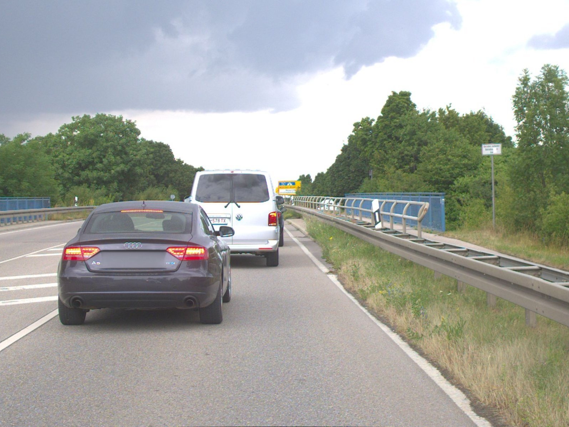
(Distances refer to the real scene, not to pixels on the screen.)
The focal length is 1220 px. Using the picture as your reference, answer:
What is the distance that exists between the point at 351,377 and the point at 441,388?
2.73ft

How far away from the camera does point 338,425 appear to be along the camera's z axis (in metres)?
8.00

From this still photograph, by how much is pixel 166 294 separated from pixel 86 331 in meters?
1.17

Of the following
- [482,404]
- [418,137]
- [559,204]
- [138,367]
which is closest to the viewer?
[482,404]

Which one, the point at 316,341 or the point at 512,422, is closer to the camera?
the point at 512,422

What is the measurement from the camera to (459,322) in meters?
11.8

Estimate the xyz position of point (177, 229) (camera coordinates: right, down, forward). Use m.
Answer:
(-1.16, 0.17, 13.21)

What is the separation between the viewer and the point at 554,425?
7.16m

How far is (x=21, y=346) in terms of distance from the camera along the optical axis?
1198 centimetres

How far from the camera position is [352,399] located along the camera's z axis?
350 inches

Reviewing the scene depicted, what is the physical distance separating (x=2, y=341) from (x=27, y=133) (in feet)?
198

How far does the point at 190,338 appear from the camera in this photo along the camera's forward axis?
12541mm

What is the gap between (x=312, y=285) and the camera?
19682 millimetres

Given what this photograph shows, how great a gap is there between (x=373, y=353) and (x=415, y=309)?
8.51ft

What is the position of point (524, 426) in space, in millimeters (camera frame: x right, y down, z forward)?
(1486, 1313, 7581)

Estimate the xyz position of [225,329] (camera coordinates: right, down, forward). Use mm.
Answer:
(-641, 1258, 13317)

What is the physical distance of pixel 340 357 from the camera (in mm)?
11122

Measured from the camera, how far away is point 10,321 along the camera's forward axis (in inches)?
563

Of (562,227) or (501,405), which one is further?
(562,227)

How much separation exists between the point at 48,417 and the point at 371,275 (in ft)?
37.6

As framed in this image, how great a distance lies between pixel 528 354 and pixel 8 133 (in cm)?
6337

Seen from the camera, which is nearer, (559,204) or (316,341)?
(316,341)

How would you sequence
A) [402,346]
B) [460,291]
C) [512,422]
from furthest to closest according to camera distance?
[460,291] → [402,346] → [512,422]
